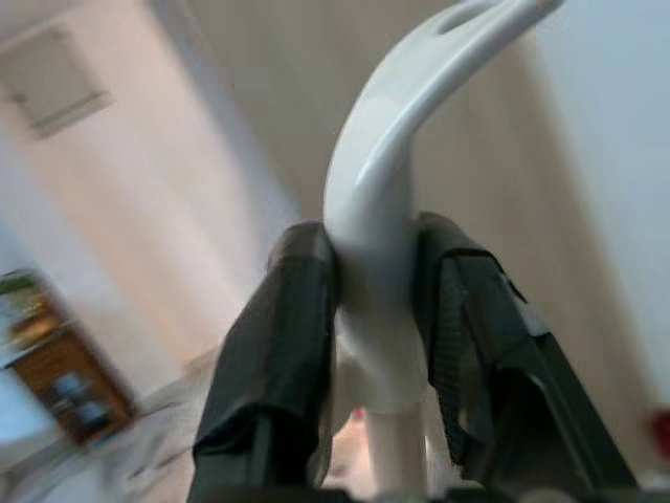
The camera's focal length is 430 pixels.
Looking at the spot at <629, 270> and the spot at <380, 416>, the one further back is the spot at <629, 270>.
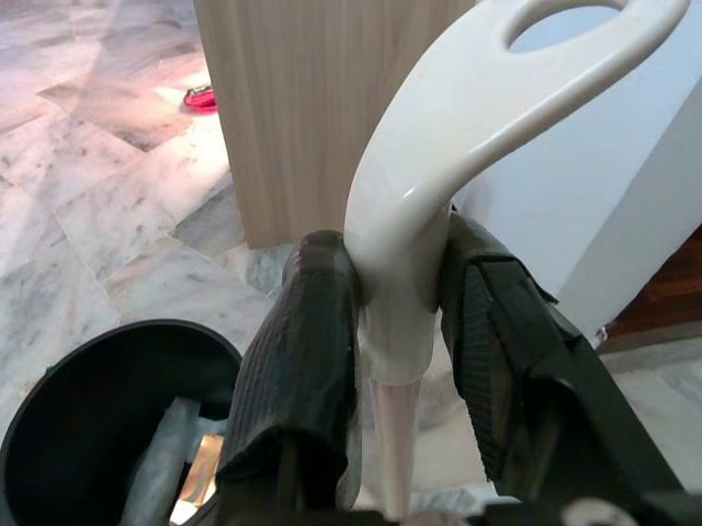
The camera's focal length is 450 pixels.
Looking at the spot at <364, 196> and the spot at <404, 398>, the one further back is the spot at <404, 398>.
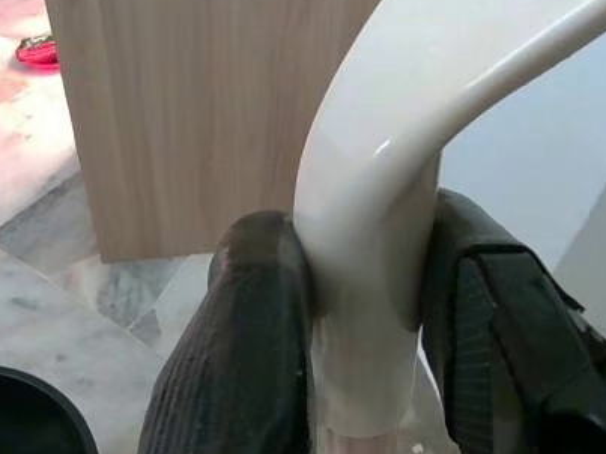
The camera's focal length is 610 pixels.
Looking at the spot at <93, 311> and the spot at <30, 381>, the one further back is the spot at <93, 311>.
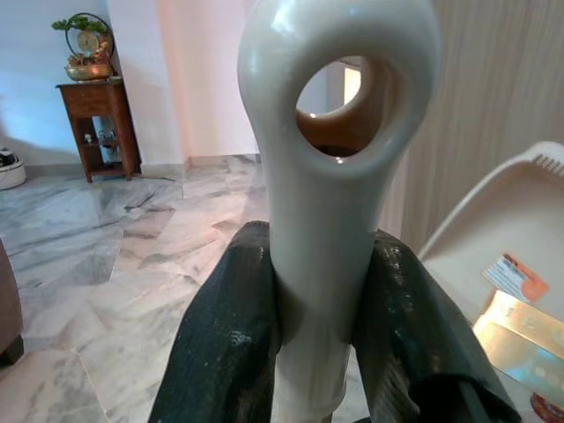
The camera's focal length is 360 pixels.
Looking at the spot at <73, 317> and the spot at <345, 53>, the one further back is the spot at <73, 317>.
